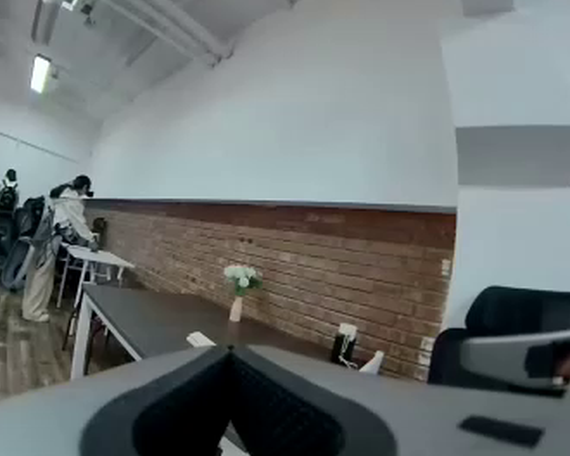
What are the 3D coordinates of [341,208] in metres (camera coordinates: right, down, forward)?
(0.282, -0.098, 1.326)

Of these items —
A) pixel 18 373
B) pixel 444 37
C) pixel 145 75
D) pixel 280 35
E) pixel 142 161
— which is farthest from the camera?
pixel 145 75

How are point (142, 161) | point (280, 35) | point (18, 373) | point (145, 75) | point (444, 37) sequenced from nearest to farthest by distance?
1. point (444, 37)
2. point (18, 373)
3. point (280, 35)
4. point (142, 161)
5. point (145, 75)

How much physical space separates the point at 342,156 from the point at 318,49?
2.582 ft

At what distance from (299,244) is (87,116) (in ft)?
16.884

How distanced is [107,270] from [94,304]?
57.29 inches

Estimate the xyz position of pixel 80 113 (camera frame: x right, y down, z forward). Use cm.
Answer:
(-386.6, -225.2, 378.4)

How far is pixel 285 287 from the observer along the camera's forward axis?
4.575 feet

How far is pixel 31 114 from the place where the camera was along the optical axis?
10.054 ft

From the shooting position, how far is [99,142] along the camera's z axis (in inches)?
158.99

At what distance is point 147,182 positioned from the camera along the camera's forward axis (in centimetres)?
231.4

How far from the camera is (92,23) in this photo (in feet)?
4.947

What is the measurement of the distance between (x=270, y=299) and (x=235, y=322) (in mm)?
234

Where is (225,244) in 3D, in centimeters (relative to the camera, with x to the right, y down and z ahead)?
(-39.2, 11.2, 170.9)

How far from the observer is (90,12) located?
146.3cm

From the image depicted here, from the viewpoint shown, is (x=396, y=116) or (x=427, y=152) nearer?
(x=427, y=152)

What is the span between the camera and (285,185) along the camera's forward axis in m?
1.368

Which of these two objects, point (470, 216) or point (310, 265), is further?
point (310, 265)

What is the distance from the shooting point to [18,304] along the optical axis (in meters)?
1.786

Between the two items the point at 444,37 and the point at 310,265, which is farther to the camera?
the point at 310,265

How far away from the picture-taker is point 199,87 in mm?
2157

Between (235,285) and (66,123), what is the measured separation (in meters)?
5.000

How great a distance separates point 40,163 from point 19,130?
2.390 ft
